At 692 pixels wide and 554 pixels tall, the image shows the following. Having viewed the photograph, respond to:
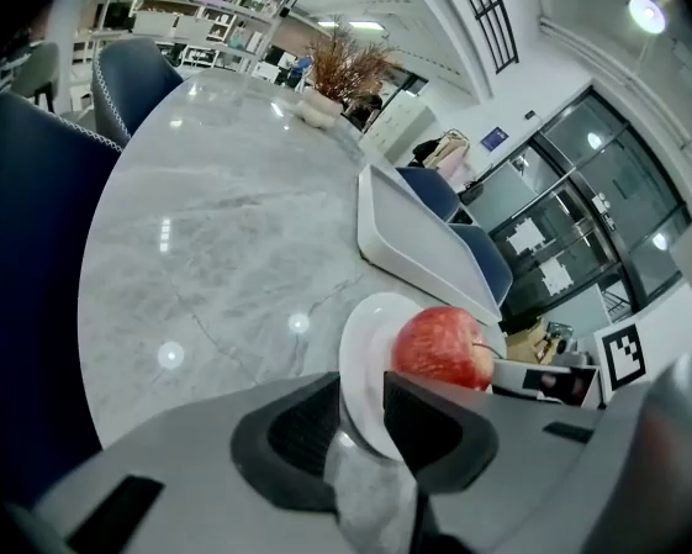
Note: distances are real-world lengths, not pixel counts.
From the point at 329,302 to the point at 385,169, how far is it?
54.8 centimetres

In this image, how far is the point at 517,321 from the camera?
98.59 inches

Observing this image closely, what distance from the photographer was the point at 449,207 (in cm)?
77.0

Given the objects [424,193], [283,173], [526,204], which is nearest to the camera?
[283,173]

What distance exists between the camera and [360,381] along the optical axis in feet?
0.389

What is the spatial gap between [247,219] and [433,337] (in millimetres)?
180

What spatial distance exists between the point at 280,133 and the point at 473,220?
375.8cm

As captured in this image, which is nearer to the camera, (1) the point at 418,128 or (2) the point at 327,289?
(2) the point at 327,289

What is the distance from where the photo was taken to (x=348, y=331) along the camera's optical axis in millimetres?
136

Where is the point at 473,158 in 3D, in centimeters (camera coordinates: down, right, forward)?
(-201.8, 206.9, 242.0)

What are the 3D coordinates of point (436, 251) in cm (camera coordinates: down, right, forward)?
(-5.3, 17.9, 34.5)

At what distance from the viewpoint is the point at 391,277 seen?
232mm

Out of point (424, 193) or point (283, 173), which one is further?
point (424, 193)

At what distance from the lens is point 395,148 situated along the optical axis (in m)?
3.291

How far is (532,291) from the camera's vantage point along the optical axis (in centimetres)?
232.3

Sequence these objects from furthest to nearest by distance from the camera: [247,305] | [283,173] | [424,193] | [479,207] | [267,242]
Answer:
[479,207]
[424,193]
[283,173]
[267,242]
[247,305]

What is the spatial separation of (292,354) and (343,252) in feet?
0.401

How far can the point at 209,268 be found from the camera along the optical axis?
117mm

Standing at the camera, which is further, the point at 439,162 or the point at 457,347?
the point at 439,162

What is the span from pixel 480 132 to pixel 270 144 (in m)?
3.960

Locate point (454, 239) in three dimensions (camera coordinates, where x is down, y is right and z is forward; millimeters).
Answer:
(-108, 304, 472)

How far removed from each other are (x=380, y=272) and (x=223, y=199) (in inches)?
7.27

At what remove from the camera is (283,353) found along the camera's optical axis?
0.379 ft
